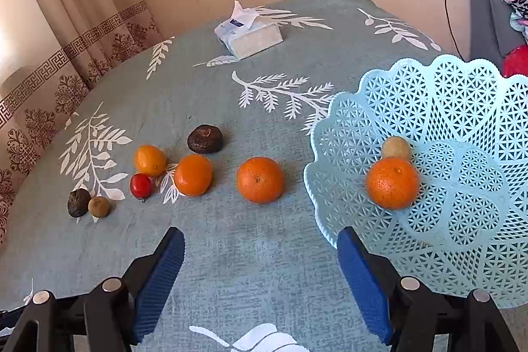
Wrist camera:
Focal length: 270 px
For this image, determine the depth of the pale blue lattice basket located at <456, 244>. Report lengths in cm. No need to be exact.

Around 14cm

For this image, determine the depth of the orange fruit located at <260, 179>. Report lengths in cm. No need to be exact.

Around 21cm

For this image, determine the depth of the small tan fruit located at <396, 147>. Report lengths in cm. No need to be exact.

Around 19cm

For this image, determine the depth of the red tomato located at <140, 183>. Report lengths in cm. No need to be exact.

Around 27cm

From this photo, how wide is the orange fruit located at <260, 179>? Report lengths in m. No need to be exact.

Around 0.04m

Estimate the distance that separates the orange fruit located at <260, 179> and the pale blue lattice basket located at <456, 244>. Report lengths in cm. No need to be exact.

Around 16cm

